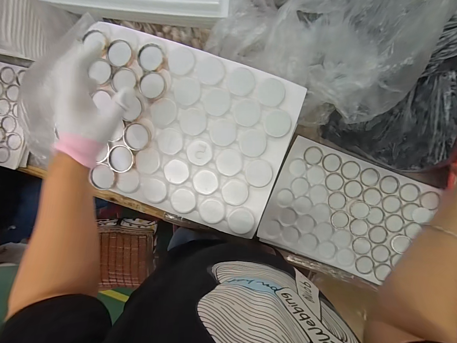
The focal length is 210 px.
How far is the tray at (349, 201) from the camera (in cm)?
60.5
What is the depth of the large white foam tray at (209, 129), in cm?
39.5
